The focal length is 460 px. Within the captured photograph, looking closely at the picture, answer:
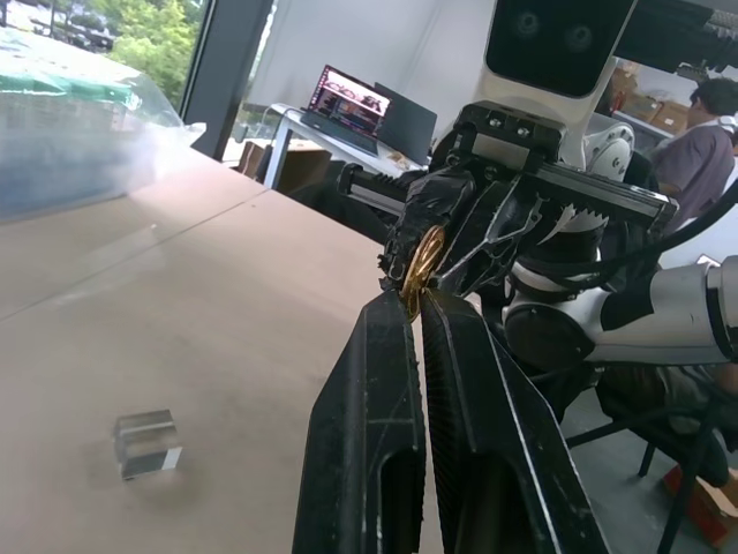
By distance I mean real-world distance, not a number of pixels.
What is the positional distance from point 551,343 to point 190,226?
0.397 metres

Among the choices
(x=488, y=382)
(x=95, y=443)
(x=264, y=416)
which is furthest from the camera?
(x=264, y=416)

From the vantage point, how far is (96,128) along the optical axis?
41.1 centimetres

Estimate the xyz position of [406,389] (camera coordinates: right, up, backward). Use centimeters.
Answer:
(0.5, -1.6, -6.4)

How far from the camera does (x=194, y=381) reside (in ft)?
1.054

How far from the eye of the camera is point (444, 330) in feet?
0.250

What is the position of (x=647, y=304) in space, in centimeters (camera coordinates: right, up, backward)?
(19.1, -2.1, -31.7)

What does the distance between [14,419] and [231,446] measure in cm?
11.7

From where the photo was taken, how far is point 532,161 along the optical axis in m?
0.150

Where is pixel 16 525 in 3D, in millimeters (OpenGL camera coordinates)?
(-160, -113, -202)

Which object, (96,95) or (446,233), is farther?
(96,95)

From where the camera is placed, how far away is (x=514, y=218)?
15.2cm

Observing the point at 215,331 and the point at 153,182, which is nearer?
the point at 215,331

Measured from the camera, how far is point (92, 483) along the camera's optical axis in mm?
231

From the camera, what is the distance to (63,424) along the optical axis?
252 mm

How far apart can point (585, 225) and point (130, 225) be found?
1.390 feet

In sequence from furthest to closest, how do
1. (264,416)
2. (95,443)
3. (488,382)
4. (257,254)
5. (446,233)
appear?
(257,254)
(264,416)
(95,443)
(446,233)
(488,382)

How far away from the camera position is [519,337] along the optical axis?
14.35 inches

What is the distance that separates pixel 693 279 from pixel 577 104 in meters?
0.225

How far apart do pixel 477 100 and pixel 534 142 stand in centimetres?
3.0

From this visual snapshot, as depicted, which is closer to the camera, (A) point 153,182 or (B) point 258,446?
(B) point 258,446

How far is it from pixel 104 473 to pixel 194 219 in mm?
350

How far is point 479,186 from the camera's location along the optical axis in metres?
0.158
